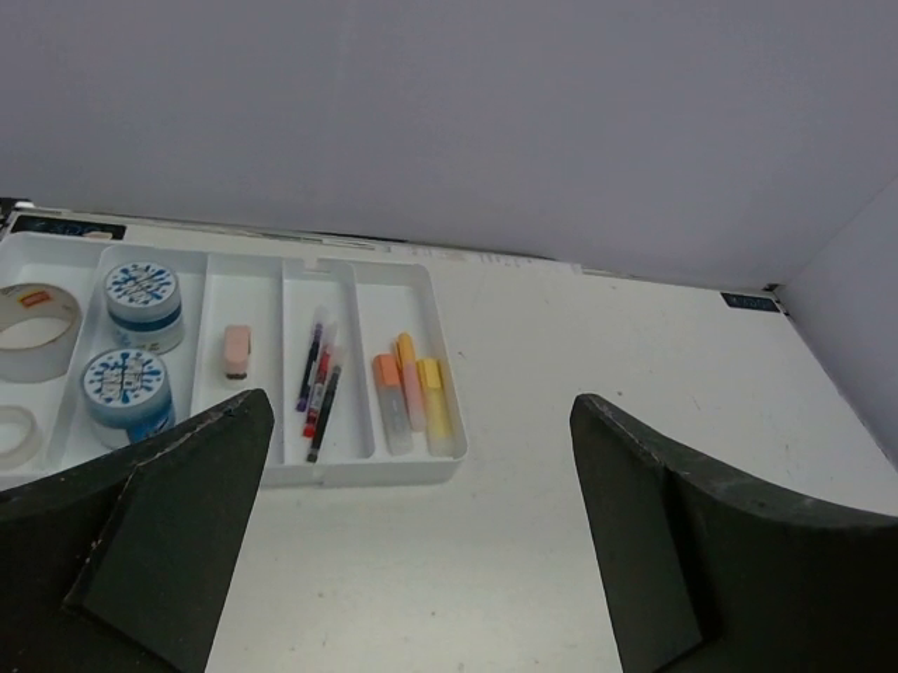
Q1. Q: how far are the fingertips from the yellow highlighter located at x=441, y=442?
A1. It's 41.5cm.

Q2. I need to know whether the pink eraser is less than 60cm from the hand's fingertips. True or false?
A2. true

